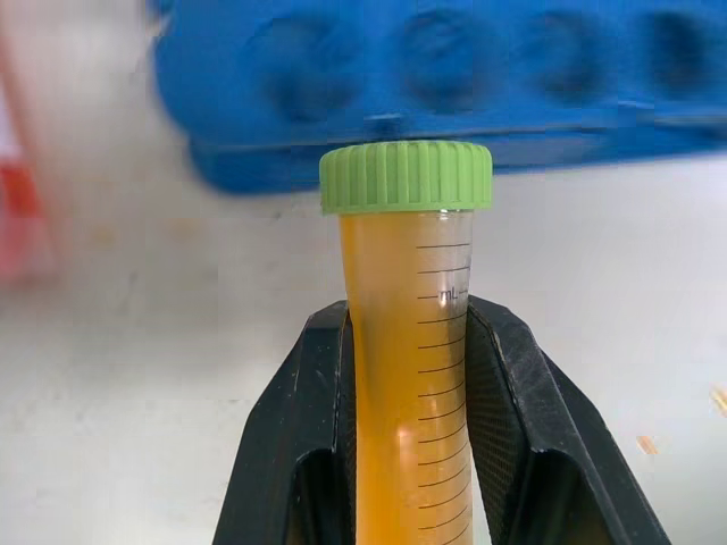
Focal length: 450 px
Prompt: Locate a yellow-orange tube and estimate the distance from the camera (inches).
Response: [409, 376], 3.3 in

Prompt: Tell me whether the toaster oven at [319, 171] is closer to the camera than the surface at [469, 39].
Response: No toaster oven in view

